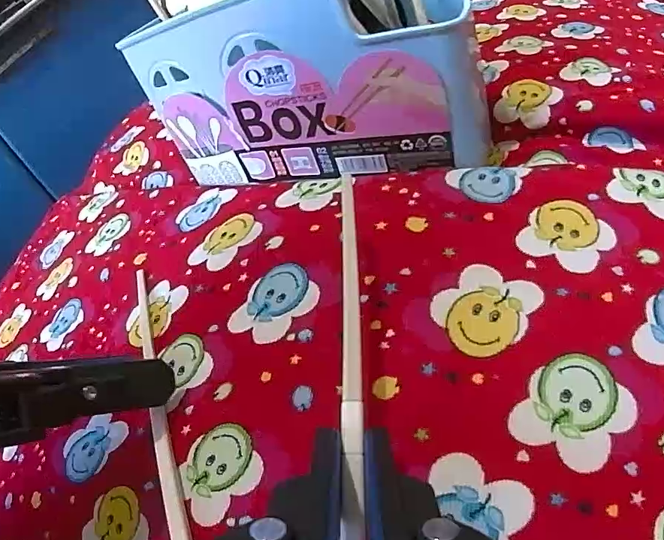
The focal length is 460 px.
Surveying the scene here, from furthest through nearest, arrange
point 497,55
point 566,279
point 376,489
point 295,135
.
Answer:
1. point 497,55
2. point 295,135
3. point 566,279
4. point 376,489

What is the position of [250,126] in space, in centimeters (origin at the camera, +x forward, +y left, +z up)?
(23.5, 4.3, 7.7)

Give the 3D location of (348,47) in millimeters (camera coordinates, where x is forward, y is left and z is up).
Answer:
(186, -7, 98)

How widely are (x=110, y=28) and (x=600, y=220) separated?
758mm

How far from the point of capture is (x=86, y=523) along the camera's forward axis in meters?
0.154

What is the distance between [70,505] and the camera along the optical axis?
0.162 m

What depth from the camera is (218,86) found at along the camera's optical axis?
223 mm

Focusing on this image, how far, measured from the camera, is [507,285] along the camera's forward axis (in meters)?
0.159

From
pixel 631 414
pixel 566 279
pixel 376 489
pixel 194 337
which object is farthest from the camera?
pixel 194 337

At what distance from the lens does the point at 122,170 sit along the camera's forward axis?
0.374m

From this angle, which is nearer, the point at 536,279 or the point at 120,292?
the point at 536,279

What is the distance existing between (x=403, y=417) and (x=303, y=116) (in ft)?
0.497

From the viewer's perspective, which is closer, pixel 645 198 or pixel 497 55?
pixel 645 198

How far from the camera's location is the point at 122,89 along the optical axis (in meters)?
0.686

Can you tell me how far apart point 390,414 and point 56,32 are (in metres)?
0.760

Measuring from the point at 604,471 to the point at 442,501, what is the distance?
0.049m

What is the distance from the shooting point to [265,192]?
0.828 feet

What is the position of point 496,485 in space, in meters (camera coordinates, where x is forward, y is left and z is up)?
(0.115, -0.047, -0.060)

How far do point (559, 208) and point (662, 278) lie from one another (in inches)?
2.06

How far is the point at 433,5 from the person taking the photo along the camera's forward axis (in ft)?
0.681

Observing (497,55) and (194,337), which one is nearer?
(194,337)

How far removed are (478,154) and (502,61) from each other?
9.7 cm

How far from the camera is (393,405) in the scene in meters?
0.145
